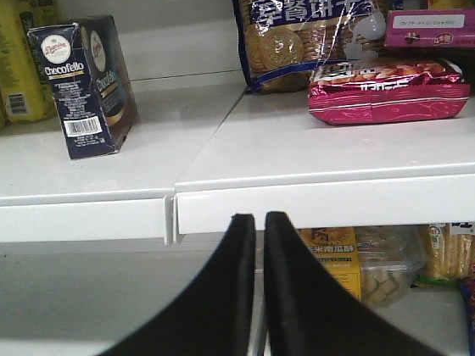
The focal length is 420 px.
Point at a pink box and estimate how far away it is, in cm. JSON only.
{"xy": [435, 29], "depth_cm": 38.0}
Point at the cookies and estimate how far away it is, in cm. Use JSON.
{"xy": [84, 83], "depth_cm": 36.8}
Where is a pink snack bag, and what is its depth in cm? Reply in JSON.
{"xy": [384, 89], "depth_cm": 33.6}
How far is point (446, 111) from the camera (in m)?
0.333
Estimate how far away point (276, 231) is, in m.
0.102
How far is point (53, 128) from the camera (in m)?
0.520
